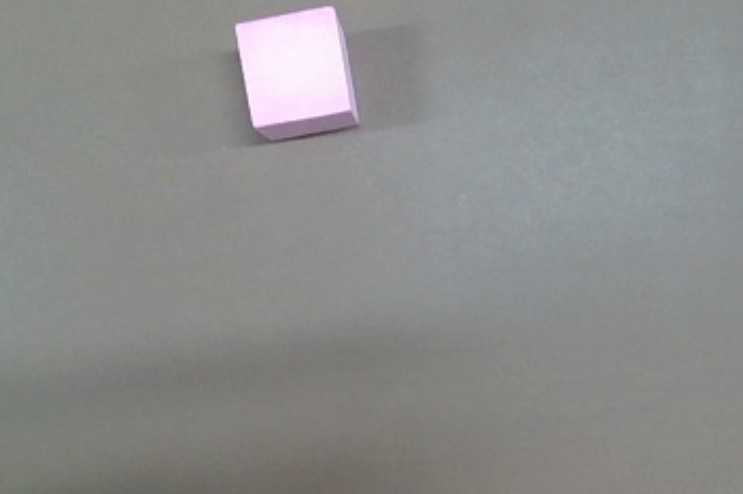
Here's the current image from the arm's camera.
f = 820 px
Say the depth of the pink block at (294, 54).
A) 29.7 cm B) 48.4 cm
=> B) 48.4 cm
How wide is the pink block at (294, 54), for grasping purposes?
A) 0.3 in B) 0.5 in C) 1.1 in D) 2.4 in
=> D) 2.4 in
